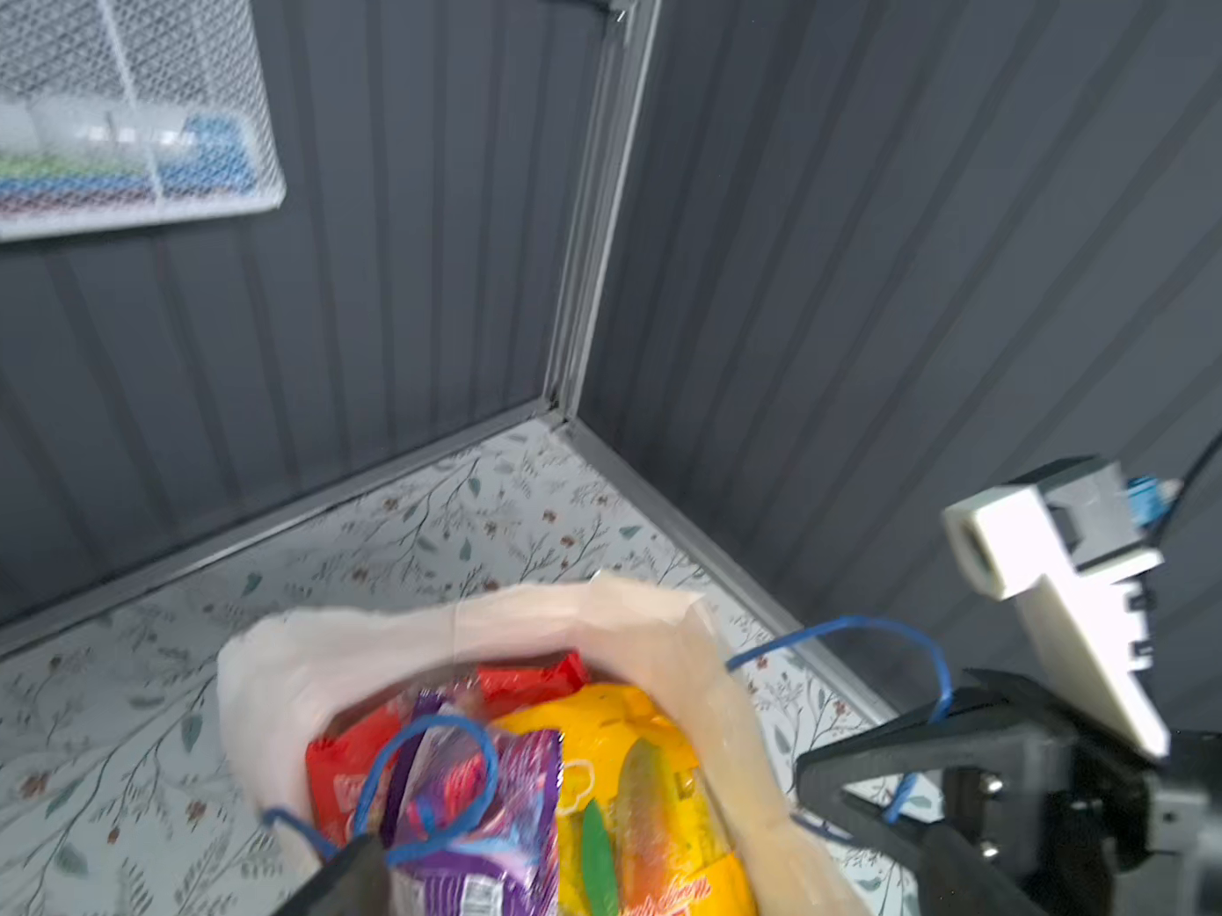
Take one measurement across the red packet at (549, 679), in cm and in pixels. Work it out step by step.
Actual span ≈ 7.0 cm
Edges: (482, 694), (587, 672)
Apparent span = √((587 − 482)² + (694 − 672)²) = 107 px
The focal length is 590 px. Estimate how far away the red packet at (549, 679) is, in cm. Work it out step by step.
Distance from the camera = focal length × actual span / apparent span = 590 × 7.0 / 107 = 38.6 cm
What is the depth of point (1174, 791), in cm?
16.2
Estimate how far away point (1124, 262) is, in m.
0.418
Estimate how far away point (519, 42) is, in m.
0.519
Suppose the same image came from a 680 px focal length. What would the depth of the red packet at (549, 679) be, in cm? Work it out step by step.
Distance from the camera = focal length × actual span / apparent span = 680 × 7.0 / 107 = 44.5 cm
